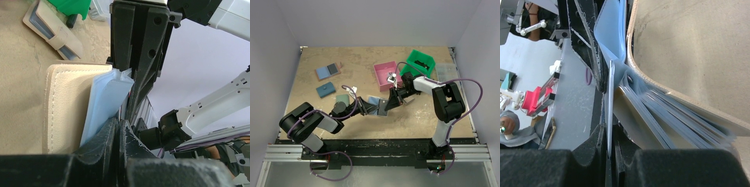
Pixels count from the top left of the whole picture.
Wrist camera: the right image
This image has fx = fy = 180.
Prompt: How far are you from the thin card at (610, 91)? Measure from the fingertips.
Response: 1.7 inches

